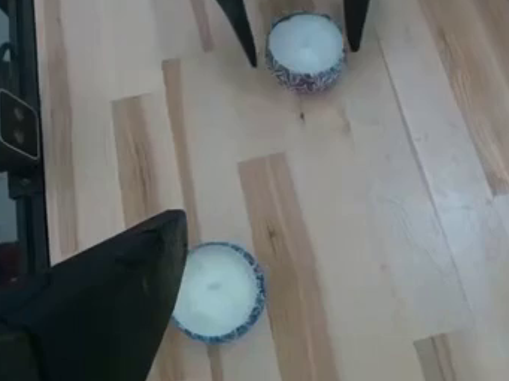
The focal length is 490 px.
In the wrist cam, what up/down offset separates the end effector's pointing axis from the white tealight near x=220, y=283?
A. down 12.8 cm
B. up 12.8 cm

A

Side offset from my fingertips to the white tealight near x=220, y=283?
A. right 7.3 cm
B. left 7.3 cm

B

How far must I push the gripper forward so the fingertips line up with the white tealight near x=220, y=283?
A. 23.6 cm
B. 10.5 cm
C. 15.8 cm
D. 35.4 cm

C

